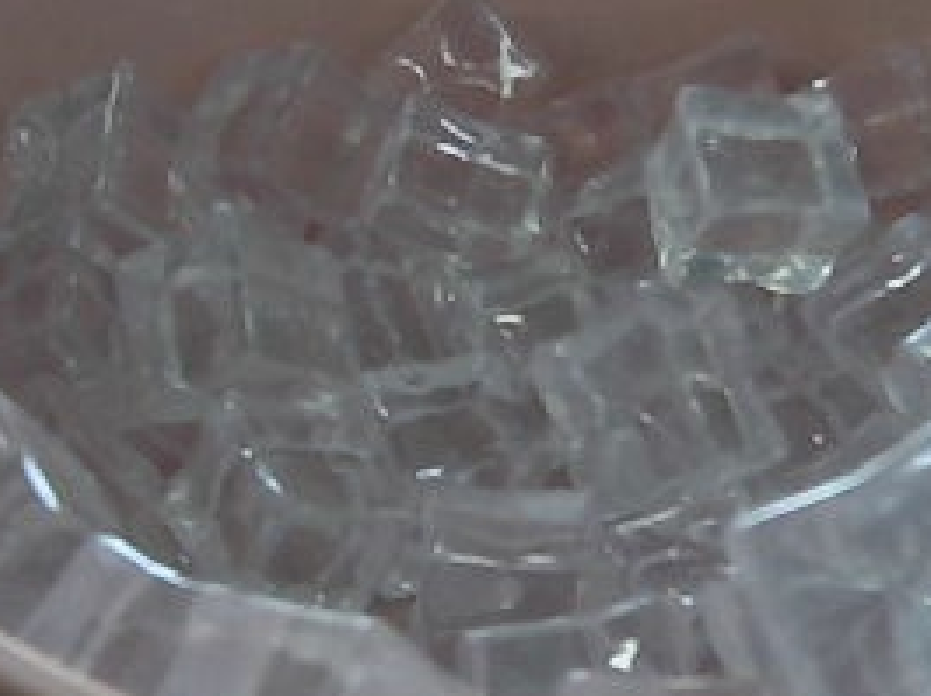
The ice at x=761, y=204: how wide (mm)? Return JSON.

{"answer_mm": 31}

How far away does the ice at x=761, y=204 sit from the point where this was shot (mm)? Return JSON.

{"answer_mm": 234}

